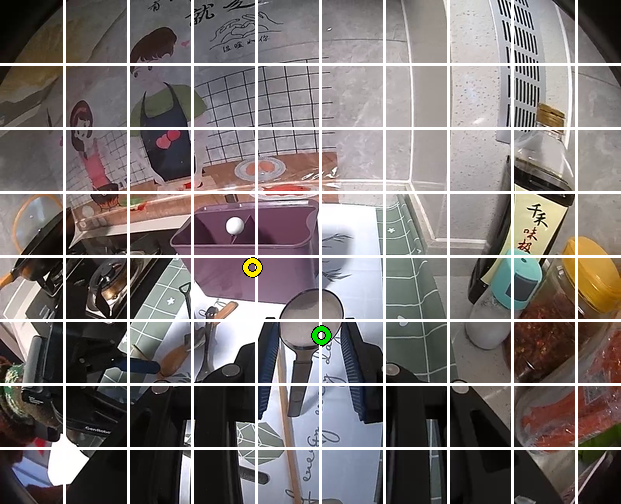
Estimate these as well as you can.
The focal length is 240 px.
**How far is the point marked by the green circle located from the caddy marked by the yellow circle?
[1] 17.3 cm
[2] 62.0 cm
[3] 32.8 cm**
1

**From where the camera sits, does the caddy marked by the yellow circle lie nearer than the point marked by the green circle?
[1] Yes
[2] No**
2

